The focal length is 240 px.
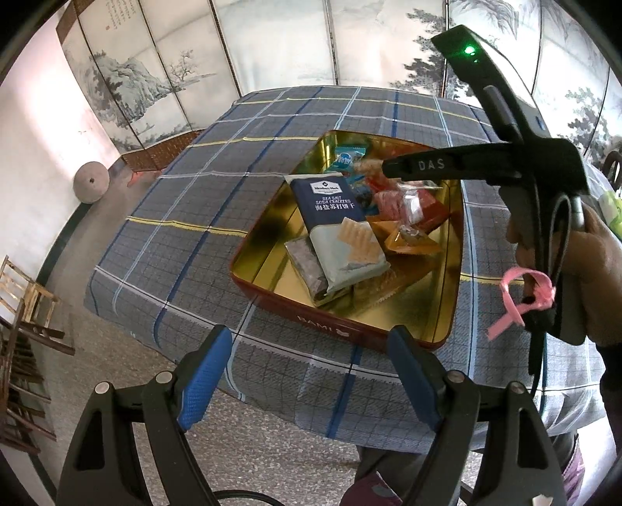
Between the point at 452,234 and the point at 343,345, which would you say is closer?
the point at 343,345

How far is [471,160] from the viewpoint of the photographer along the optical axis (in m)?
0.099

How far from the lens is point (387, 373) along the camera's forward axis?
0.173 m

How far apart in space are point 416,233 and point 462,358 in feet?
0.394

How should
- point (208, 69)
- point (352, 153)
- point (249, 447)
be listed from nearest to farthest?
1. point (352, 153)
2. point (249, 447)
3. point (208, 69)

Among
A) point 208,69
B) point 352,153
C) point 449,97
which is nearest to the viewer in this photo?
point 352,153

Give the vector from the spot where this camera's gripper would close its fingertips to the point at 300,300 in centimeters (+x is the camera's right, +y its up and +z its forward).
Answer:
(-0.8, 0.1, 8.9)

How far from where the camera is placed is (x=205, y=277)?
0.249 m

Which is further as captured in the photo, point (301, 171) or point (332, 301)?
point (301, 171)

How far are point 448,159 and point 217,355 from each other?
0.516 ft

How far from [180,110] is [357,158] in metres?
1.517

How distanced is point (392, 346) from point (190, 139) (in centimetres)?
176.9

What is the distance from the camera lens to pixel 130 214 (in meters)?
0.349

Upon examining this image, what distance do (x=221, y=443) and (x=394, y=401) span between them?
2.683 ft

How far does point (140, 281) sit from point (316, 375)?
9.92 inches

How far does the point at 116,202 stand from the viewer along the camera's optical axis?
1686 millimetres

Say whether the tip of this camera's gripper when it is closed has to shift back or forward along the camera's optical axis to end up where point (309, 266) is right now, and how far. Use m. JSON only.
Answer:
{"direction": "forward", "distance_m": 0.072}

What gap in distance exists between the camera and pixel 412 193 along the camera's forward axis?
20.0cm

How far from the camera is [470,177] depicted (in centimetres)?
10.5

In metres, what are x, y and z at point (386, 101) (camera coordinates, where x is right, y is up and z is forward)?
(0.180, 0.383, 0.448)

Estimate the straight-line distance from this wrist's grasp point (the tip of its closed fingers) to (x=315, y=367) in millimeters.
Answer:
74

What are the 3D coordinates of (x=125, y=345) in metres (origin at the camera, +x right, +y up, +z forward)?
(-0.917, -0.401, 0.877)

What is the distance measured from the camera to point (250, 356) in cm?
19.6

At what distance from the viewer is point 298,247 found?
215 mm

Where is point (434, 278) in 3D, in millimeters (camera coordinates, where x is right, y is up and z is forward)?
(122, -14, 211)

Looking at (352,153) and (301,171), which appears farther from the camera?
(352,153)

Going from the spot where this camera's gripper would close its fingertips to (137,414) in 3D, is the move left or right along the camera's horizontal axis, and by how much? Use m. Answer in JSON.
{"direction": "left", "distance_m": 0.064}
